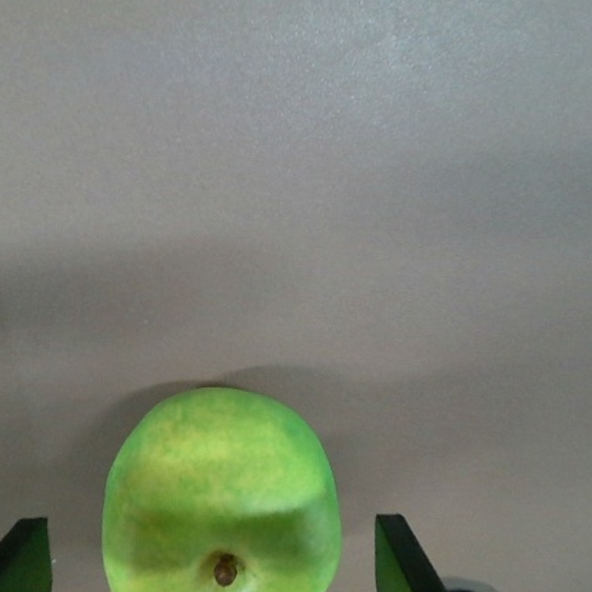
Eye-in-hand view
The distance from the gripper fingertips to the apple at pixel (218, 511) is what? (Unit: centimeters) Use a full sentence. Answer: Measured from the fingertips, the apple at pixel (218, 511) is 1.4 cm away.
